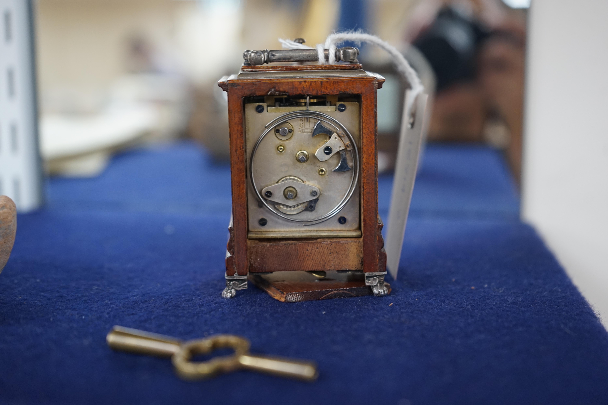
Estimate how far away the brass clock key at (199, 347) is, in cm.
47.3
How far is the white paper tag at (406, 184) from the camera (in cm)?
55.2
